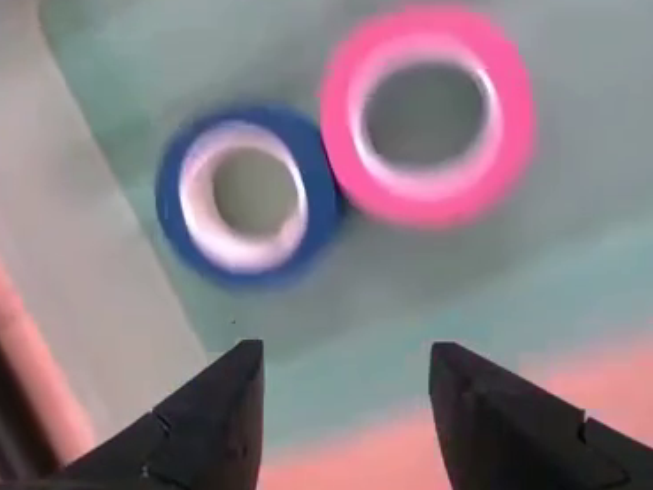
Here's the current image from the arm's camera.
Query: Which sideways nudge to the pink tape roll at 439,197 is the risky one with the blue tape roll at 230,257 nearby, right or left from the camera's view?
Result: left
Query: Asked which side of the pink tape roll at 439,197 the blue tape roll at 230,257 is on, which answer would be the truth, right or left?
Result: left
